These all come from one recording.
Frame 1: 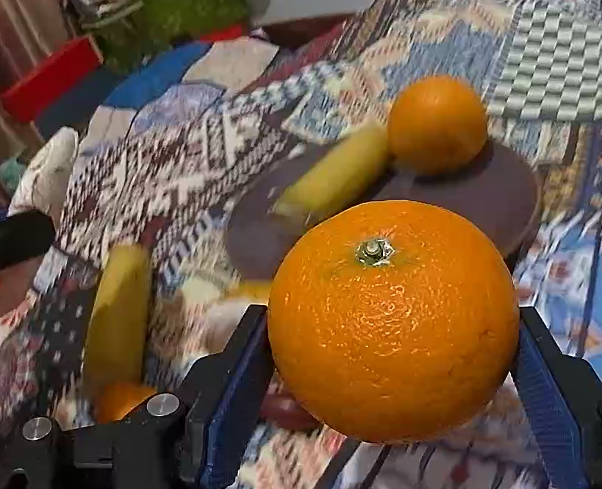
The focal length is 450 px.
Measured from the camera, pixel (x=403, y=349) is 8.9 cm away.
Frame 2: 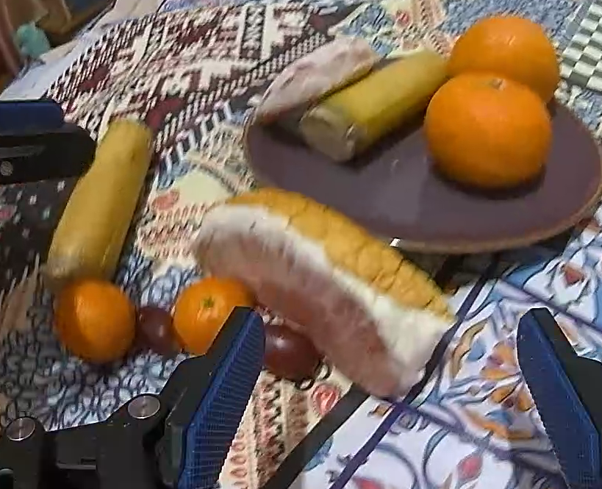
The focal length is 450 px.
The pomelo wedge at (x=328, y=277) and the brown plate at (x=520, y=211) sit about 10.0 cm from each other.
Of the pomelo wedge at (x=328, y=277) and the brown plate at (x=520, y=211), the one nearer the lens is the pomelo wedge.
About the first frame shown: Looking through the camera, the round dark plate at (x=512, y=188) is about 24.4 cm away.
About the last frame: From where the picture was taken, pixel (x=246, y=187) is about 24.1 cm away.
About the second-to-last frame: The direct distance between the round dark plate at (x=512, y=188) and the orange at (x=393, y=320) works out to 19.1 cm.
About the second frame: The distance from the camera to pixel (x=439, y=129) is 19.8 cm.
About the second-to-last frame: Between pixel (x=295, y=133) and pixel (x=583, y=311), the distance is 28.6 cm.
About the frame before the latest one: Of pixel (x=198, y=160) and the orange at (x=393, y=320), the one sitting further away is pixel (x=198, y=160).
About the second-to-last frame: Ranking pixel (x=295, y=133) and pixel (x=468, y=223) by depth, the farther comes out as pixel (x=295, y=133).
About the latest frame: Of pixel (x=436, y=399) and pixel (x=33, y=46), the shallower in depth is pixel (x=436, y=399).
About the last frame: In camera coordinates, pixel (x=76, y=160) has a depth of 15.7 cm.
